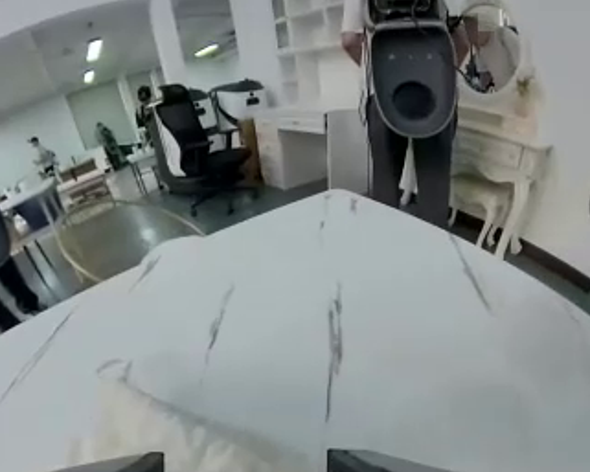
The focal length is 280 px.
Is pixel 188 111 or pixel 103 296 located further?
pixel 188 111

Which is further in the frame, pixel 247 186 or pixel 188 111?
pixel 247 186

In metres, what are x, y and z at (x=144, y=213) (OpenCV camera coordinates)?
(-1.522, -0.291, 2.656)

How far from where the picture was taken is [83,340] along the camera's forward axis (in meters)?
0.246

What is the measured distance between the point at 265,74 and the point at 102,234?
2.503 meters

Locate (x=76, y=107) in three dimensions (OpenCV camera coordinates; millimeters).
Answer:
(-3989, -2785, 4432)

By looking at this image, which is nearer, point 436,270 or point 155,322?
point 155,322

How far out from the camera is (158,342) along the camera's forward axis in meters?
0.246

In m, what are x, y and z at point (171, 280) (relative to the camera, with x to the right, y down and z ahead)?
(-0.162, 0.053, 0.341)

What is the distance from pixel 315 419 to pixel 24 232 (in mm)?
2579

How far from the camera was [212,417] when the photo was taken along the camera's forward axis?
0.176 meters

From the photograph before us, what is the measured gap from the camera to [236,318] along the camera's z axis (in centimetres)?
27.7

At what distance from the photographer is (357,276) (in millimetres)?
338

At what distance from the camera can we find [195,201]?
2618 mm

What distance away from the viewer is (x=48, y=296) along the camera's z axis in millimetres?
1598

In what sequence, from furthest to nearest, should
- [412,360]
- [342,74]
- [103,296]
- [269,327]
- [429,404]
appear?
[342,74] → [103,296] → [269,327] → [412,360] → [429,404]

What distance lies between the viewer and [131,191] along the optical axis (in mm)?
3620

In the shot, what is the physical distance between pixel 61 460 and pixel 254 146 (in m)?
3.081

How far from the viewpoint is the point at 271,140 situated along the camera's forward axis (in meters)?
2.738

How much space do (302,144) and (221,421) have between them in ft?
9.005

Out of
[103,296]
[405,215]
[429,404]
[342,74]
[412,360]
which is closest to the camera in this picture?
[429,404]

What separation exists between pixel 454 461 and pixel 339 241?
30.9 cm

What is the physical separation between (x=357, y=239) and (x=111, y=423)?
1.252 ft
